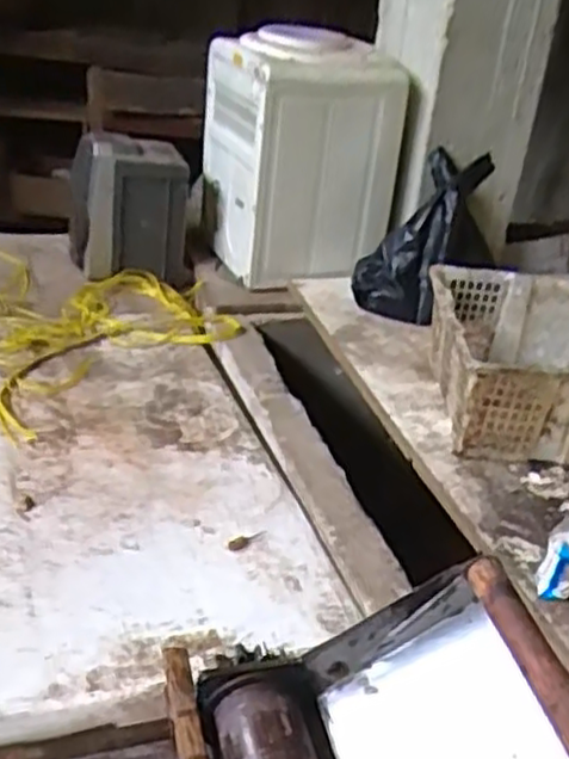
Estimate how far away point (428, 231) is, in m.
1.57
